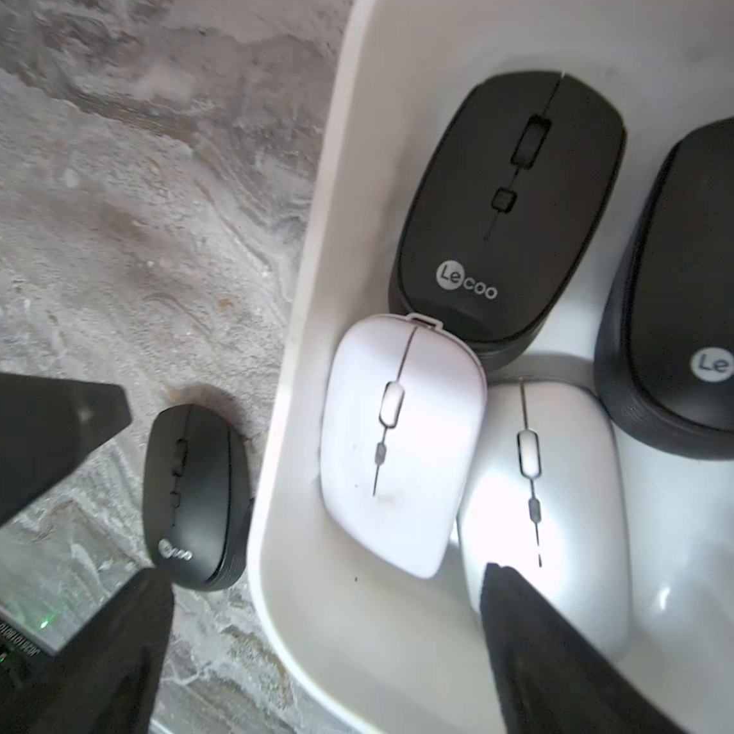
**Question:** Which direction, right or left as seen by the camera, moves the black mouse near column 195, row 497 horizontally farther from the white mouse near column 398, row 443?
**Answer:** left

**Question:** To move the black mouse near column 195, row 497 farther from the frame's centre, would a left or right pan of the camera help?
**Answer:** right

